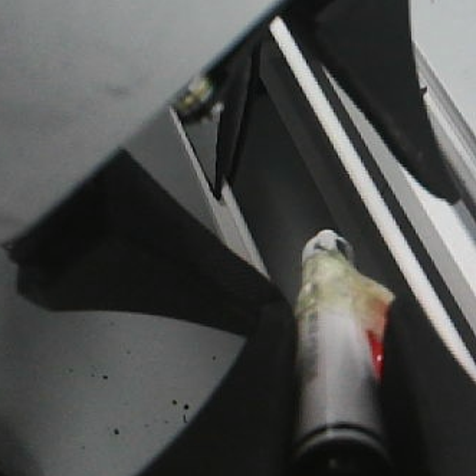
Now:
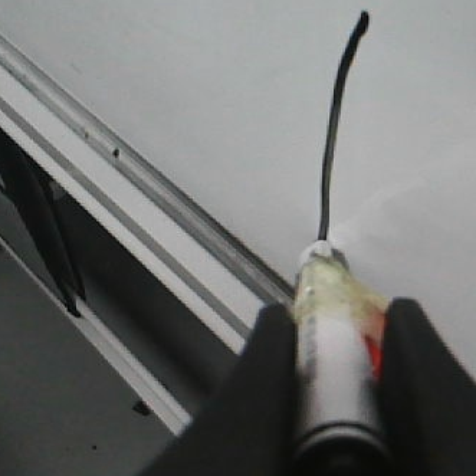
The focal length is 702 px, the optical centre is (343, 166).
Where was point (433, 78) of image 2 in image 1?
out of view
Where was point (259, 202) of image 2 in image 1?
out of view
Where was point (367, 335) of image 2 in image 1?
moved
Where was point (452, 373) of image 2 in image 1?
on the gripper
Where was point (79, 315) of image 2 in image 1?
[222, 201]
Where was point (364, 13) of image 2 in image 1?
out of view
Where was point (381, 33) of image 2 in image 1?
out of view
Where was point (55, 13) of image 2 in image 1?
out of view
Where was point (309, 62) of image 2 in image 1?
out of view
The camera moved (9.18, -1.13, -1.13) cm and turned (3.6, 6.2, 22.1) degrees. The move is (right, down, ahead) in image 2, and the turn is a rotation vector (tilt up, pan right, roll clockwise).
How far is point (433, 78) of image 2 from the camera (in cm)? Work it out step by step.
Match in image 1: out of view, so can't triangulate
Estimated depth ≈ 14.8 cm
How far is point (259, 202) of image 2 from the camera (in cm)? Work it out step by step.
Match in image 1: out of view, so can't triangulate
Estimated depth ≈ 24.2 cm
